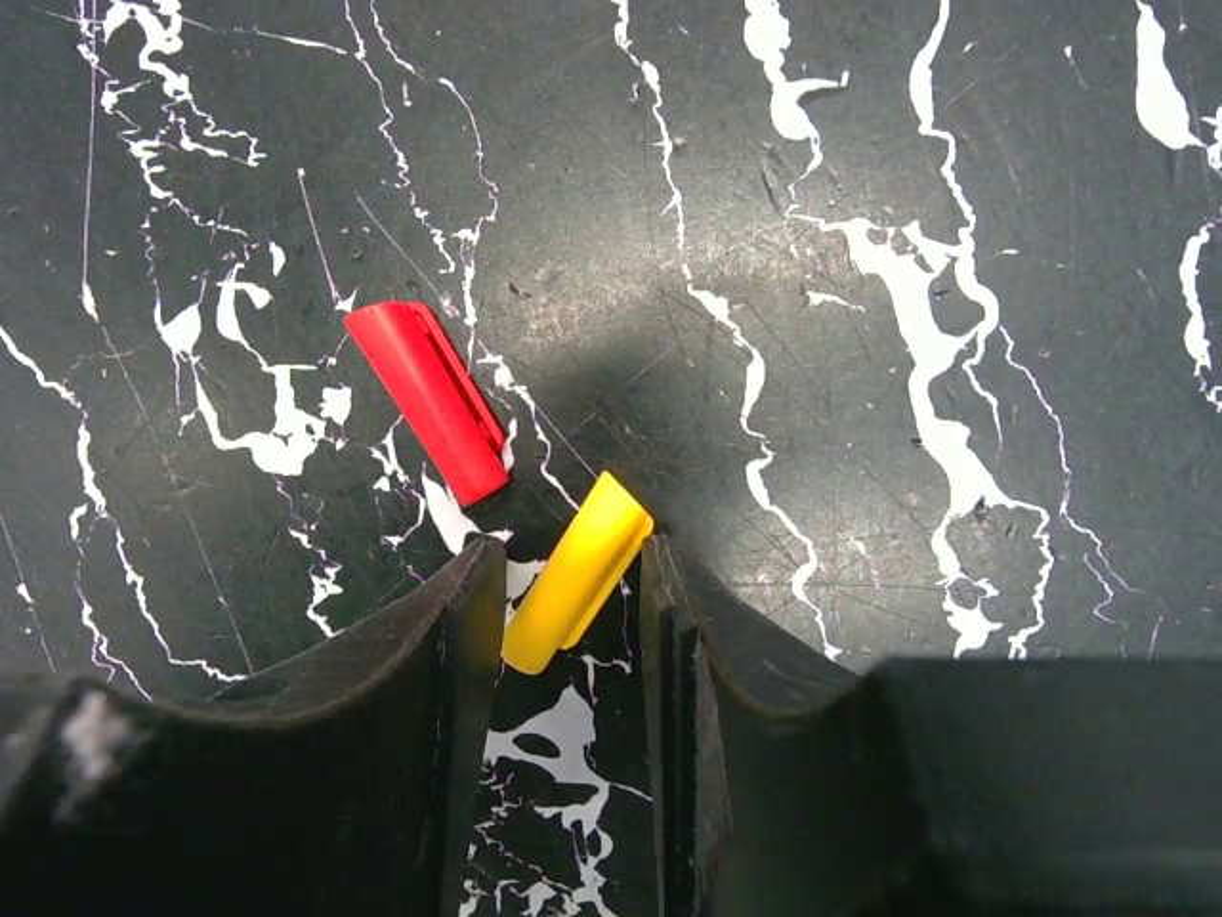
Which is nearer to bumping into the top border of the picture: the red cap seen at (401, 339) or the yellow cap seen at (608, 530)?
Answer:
the red cap
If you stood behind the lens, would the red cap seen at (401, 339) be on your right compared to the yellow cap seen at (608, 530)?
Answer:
no
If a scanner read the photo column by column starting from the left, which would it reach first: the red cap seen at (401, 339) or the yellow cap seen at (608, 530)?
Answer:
the red cap
